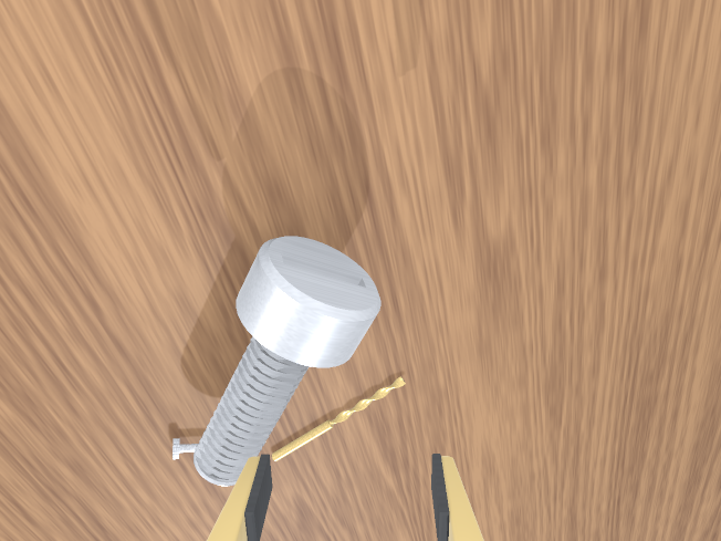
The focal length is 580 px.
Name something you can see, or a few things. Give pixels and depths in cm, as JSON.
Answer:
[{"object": "bolt", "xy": [296, 323], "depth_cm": 15.1}]

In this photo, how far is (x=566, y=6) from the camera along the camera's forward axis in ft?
0.517

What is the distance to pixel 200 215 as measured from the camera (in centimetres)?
16.7

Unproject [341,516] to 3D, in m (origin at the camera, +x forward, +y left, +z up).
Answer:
(0.268, 0.009, -0.112)

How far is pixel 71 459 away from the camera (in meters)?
0.208

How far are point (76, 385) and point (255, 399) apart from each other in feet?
0.205

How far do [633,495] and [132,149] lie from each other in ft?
1.038

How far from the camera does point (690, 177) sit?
0.204 m

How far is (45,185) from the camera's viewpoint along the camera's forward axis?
0.151m

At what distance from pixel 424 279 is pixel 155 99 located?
10.2 cm

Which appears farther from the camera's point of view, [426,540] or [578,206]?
[426,540]

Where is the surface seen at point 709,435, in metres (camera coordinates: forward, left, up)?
(0.310, -0.186, -0.088)

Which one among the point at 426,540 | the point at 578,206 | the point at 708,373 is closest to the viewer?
the point at 578,206

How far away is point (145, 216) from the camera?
16.3cm

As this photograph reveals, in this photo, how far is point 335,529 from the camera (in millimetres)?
273

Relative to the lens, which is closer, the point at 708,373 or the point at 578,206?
the point at 578,206

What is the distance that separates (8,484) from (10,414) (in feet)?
0.114

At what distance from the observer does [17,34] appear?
0.131 metres
